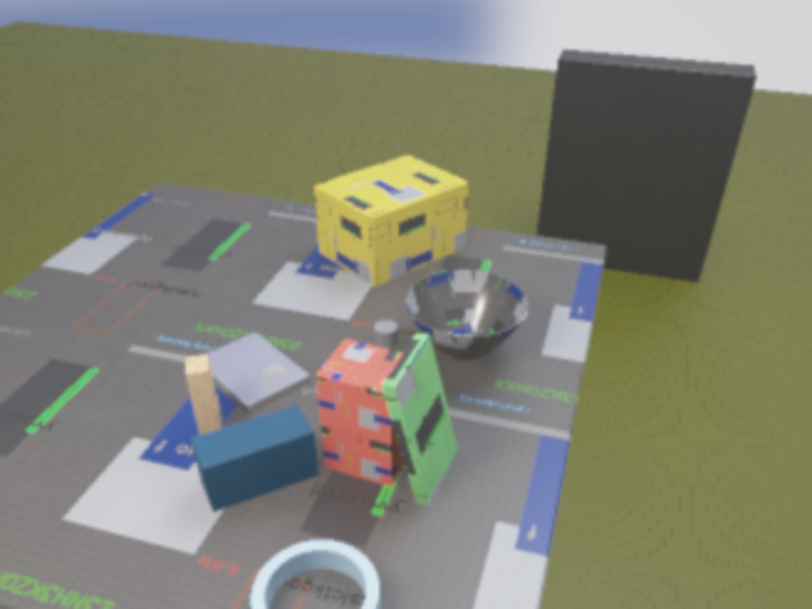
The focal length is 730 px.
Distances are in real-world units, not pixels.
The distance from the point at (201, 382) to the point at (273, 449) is 10.3 centimeters.
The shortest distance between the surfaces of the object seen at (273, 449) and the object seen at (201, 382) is 5.2 centimeters.
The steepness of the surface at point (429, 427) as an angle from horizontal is 76°.
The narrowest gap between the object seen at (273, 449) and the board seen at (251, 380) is 6.8 centimeters.
